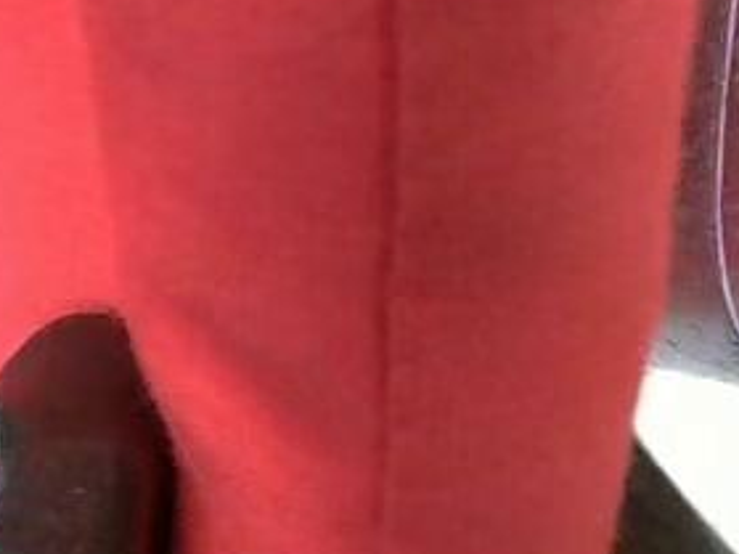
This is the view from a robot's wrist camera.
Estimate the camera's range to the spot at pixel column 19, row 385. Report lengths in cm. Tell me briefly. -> Approximately 7.5 cm.
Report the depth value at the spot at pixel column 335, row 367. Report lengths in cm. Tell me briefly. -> 5.5 cm.
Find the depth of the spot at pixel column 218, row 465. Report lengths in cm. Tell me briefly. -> About 6.0 cm.
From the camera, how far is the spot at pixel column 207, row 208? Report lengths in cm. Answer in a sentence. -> The camera is 5.6 cm from the spot at pixel column 207, row 208.
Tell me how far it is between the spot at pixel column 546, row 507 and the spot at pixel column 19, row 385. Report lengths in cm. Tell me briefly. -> Roughly 3.9 cm in a straight line.
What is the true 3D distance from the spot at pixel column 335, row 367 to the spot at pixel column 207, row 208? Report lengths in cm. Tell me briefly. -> Just about 1.1 cm.
